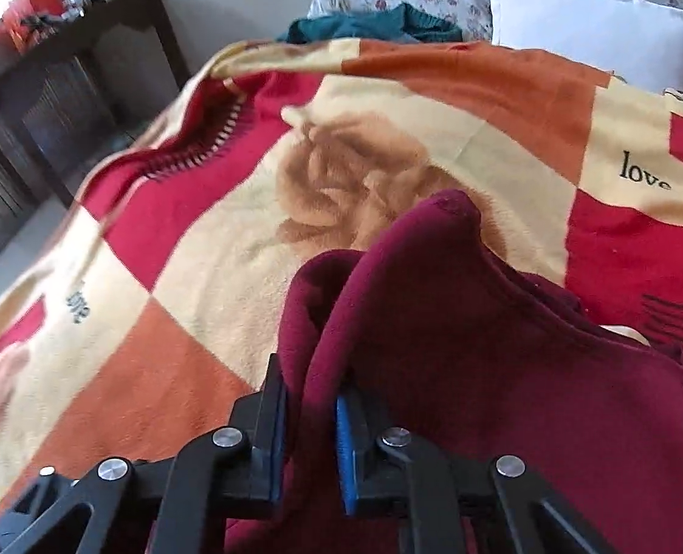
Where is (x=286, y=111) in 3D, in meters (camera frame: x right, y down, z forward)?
(-0.045, -0.141, 0.294)

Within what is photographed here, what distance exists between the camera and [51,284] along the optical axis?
316 mm

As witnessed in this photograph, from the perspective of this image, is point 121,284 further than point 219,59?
No

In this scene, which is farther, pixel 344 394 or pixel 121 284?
pixel 121 284

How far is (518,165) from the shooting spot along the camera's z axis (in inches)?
10.30

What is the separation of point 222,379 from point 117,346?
3.91 inches

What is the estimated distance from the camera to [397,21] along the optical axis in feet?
1.855

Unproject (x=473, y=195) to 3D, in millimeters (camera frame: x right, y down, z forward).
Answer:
(90, -54, 237)

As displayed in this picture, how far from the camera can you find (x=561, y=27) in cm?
40.2

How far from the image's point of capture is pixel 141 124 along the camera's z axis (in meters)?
1.793

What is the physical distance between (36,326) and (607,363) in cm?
44.0

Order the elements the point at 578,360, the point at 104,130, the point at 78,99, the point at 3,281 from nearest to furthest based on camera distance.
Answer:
the point at 578,360 → the point at 3,281 → the point at 78,99 → the point at 104,130

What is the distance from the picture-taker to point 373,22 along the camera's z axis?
54.8cm

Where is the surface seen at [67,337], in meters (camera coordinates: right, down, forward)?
(-0.224, 0.053, 0.245)

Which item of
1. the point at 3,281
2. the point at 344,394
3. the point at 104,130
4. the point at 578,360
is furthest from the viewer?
the point at 104,130

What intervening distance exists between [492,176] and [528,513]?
0.238 metres

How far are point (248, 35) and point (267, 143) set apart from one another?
48.53 inches

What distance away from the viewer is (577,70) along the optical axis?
10.91 inches

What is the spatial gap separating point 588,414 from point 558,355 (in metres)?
0.034

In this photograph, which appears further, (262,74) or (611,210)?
(262,74)

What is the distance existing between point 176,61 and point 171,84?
13.9 centimetres

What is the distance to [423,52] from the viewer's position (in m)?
0.313

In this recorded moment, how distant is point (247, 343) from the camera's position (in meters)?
0.208
